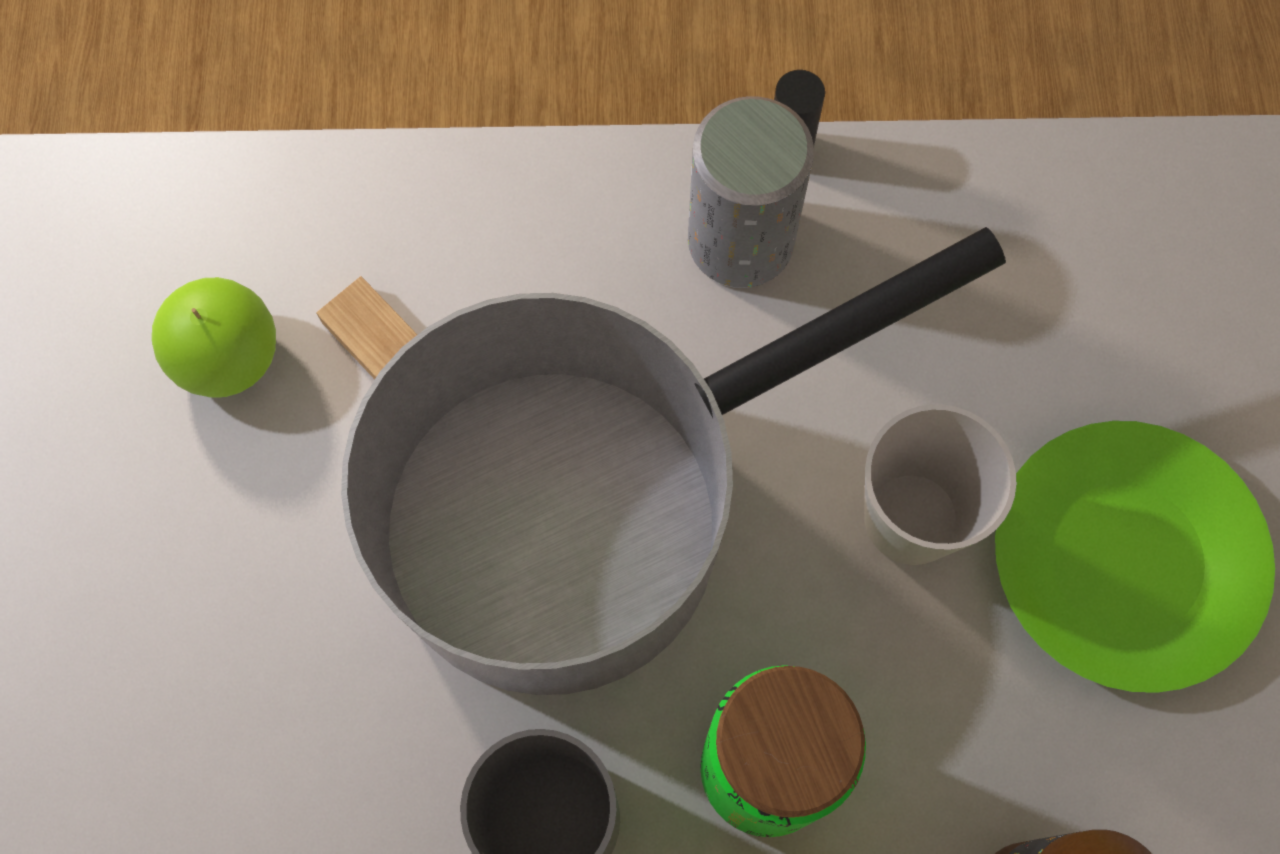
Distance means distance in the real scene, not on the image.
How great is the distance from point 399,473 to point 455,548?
0.182 feet

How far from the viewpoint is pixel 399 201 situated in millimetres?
937

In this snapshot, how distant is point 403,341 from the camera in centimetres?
88.8

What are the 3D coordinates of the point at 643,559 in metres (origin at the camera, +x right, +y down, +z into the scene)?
(0.002, 0.076, 0.862)

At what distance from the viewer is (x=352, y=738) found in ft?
2.74

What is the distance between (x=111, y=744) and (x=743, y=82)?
3.635 ft

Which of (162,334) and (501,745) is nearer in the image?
(501,745)

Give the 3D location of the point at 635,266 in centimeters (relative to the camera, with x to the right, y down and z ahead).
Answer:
(-0.3, -9.9, 92.2)

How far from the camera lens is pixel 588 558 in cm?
86.2

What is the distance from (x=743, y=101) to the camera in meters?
0.82

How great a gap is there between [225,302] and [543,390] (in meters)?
0.19

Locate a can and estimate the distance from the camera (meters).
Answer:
(747, 190), 0.803 meters

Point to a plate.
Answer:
(1135,556)

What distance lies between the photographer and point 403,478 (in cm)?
87.7

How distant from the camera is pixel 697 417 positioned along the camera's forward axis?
821 mm

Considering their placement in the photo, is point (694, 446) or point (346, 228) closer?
point (694, 446)

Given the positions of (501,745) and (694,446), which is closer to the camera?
(501,745)

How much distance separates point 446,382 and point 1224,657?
1.515 feet

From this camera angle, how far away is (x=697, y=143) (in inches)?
32.03
